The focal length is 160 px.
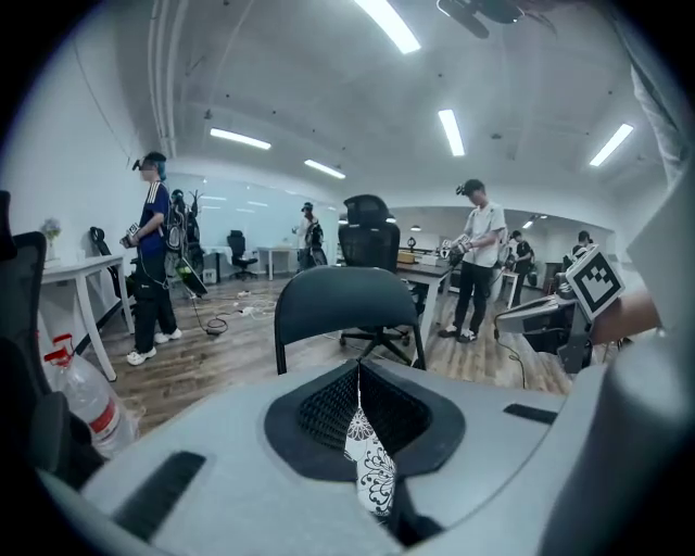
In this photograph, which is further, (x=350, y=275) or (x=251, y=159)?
(x=251, y=159)

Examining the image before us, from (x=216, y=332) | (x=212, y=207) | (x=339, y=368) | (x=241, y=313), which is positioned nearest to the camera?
(x=339, y=368)

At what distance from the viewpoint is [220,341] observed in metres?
1.09

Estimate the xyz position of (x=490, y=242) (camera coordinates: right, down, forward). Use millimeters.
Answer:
(1201, -305, 1142)

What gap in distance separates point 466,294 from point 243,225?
4268mm

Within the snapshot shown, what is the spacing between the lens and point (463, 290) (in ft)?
4.63

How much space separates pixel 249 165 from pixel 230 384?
432.5 centimetres

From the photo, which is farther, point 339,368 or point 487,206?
point 487,206

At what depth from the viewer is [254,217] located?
344.2cm

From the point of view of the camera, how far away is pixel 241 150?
2.77 m

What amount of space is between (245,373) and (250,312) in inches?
39.29

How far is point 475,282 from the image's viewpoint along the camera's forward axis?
1.32 metres

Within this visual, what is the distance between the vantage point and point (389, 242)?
802 mm

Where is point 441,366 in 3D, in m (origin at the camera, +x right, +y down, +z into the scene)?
(0.685, 0.667, 1.056)

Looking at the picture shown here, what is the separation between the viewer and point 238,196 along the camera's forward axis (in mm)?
3076

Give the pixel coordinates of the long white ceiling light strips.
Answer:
[384, 25]

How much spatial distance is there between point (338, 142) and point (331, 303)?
446.0 centimetres

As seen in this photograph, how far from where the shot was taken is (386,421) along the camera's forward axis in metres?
0.07
